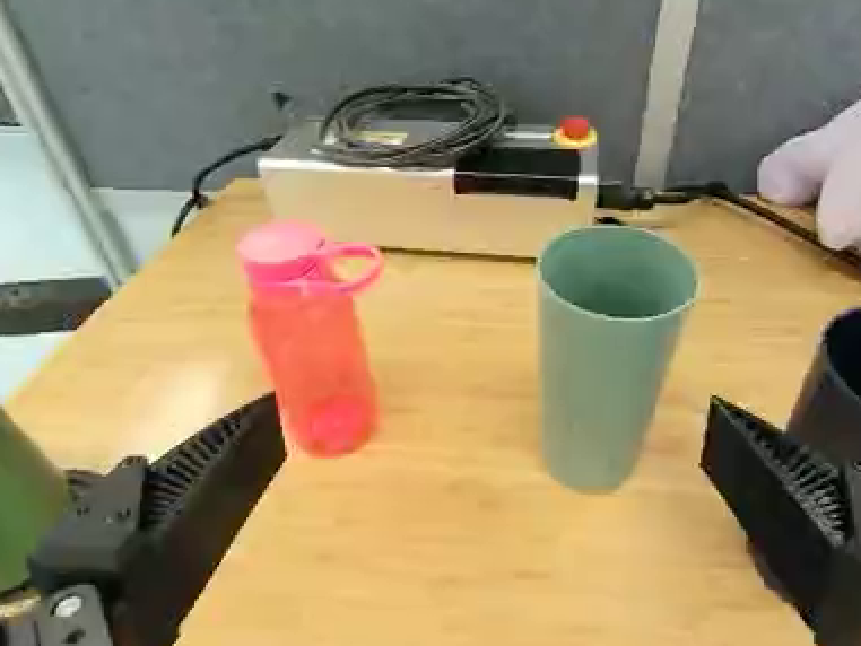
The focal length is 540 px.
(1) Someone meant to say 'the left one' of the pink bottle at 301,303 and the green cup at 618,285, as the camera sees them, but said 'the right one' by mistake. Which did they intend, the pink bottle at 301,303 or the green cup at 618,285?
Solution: the pink bottle
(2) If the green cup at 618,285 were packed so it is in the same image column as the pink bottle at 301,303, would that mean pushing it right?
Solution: no
